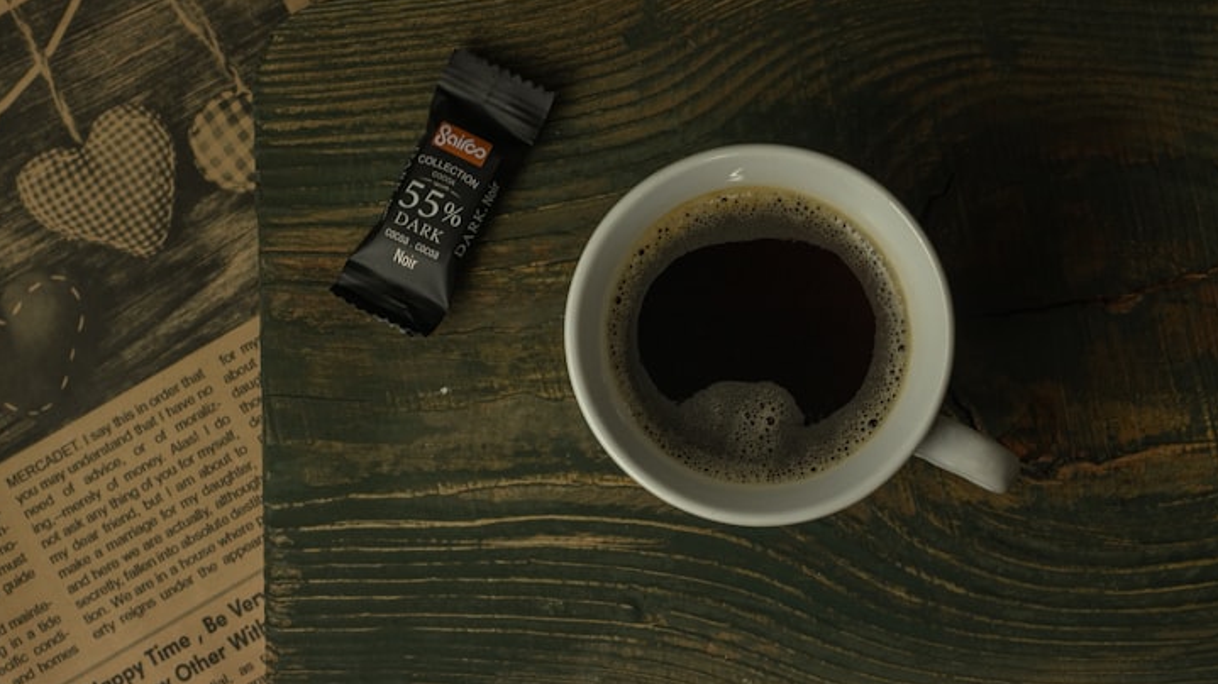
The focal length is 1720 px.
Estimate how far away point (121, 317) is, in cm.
45.6
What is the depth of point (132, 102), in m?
0.456
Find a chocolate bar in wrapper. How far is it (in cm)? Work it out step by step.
Pixel: (444, 192)
Edge pixels: (380, 317), (509, 73)
Size in the image = sqrt((509 - 380)^2 + (317 - 73)^2) = 276 px
True size: about 6.3 cm
Depth = focal length * true size / size in the image = 1720 * 6.3 / 276 = 39.3 cm
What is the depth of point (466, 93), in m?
0.395
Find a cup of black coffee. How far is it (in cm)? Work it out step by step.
Pixel: (768, 337)
Edge pixels: (588, 246), (1015, 466)
Size in the image = sqrt((1015 - 588)^2 + (466 - 246)^2) = 480 px
True size: about 10.3 cm
Depth = focal length * true size / size in the image = 1720 * 10.3 / 480 = 36.9 cm
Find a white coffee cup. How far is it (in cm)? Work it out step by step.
Pixel: (903, 408)
Edge pixels: (585, 249), (1018, 466)
Size in the image = sqrt((1018 - 585)^2 + (466 - 249)^2) = 484 px
True size: about 9.8 cm
Depth = focal length * true size / size in the image = 1720 * 9.8 / 484 = 34.8 cm
